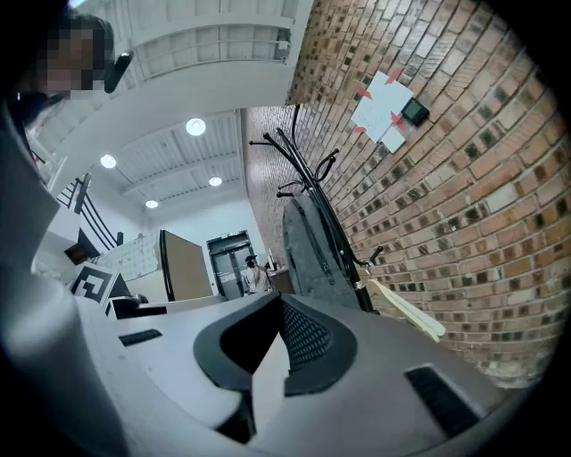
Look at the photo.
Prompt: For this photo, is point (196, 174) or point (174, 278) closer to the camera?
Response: point (174, 278)

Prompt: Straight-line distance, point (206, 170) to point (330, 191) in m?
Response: 4.75

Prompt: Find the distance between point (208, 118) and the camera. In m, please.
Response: 2.57

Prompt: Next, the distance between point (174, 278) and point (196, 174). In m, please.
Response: 4.34

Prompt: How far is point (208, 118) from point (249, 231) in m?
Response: 3.69

